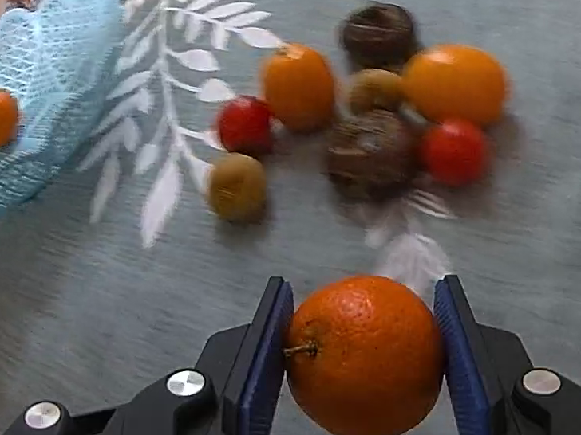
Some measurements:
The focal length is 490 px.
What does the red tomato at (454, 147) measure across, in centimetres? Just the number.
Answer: 2.5
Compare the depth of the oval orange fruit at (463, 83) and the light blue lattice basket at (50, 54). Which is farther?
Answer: light blue lattice basket
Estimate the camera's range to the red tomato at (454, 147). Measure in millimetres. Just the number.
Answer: 183
